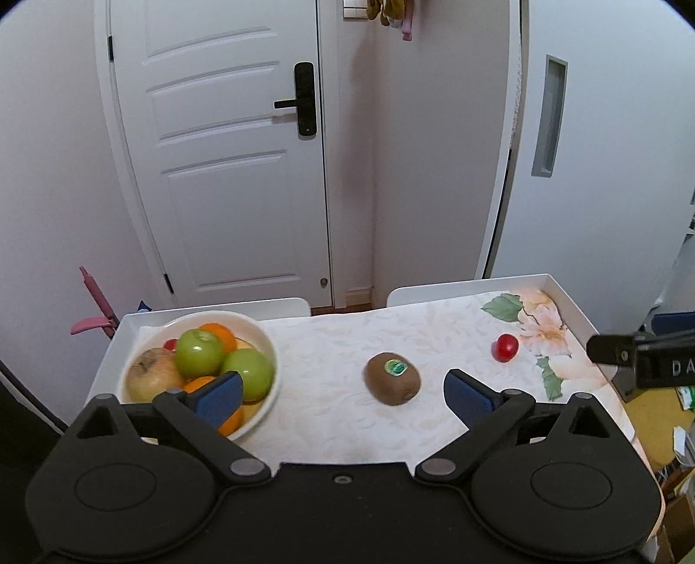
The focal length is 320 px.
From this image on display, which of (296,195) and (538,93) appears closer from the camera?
(538,93)

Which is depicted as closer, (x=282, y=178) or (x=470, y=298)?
(x=470, y=298)

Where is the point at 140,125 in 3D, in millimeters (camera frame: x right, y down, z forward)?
(-758, -652, 898)

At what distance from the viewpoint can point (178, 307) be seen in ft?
4.724

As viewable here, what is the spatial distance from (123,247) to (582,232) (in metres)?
1.456

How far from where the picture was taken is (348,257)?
55.89 inches

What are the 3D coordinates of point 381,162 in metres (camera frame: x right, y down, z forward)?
(0.129, -0.476, 1.043)

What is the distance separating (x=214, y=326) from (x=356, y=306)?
1254 millimetres

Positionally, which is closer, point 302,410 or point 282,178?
point 302,410

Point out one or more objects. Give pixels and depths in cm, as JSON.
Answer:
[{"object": "white door", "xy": [235, 152], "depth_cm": 105.3}, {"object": "small red tomato", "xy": [505, 347], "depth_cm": 36.0}, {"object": "white tray table", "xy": [569, 304], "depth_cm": 39.9}, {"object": "cream bowl", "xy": [265, 343], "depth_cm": 37.0}, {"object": "brown kiwi", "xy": [393, 378], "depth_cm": 31.8}]

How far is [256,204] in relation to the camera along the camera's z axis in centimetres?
119.8

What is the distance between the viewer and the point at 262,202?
119.8cm

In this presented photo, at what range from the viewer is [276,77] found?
899 mm

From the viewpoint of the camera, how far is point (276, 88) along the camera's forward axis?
927 millimetres

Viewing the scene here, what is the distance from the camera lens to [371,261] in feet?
4.760

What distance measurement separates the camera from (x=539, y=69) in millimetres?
305

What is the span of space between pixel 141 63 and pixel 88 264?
74.3 centimetres

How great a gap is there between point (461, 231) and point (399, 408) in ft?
1.210
